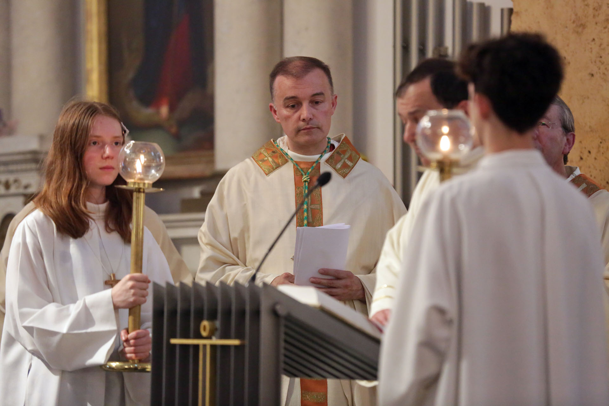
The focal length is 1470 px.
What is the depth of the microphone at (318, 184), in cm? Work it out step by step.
Opposite edges: (330, 172), (248, 281)
Real size across the view: about 43.3 cm
Size in pixels = sqrt((330 - 248)^2 + (281 - 172)^2) = 136 px
Depth = focal length * real size / size in pixels = 1470 * 43.3 / 136 = 468.0 cm
